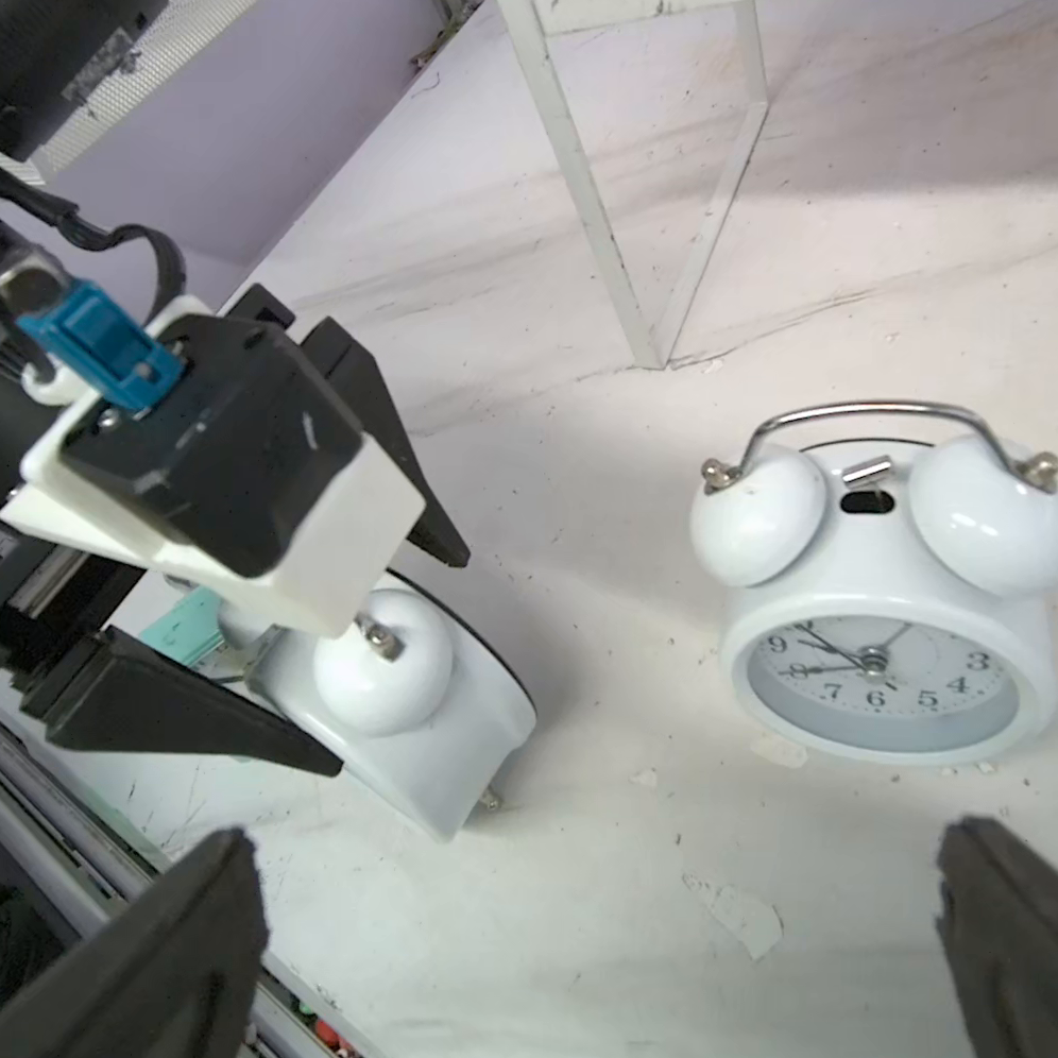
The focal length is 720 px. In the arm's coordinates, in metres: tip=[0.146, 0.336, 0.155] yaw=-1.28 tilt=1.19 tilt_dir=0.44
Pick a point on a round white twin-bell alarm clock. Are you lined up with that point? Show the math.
Round white twin-bell alarm clock: pixel (886, 551)
Where the gripper would land if lowered straight down: (778, 991)
Offset right in the picture ~ 0.050 m
Offset up in the picture ~ 0.067 m
Picture right, in the arm's axes = (cos(yaw), sin(yaw)) = (cos(-1.28), sin(-1.28)) = (0.287, -0.958)
Picture up, in the arm's axes = (-sin(yaw), cos(yaw)) = (0.958, 0.287)
Move = offset right * picture right + offset up * picture up = 0.050 * (0.287, -0.958) + 0.067 * (0.958, 0.287) = (0.079, -0.029) m
New position = tip + move = (0.146, 0.336) + (0.079, -0.029) = (0.225, 0.307) m
Distance to move = sqrt(0.079**2 + (-0.029)**2) = 0.084 m
Lined up (within 0.02 m)? 0.084 >= 0.02, so no
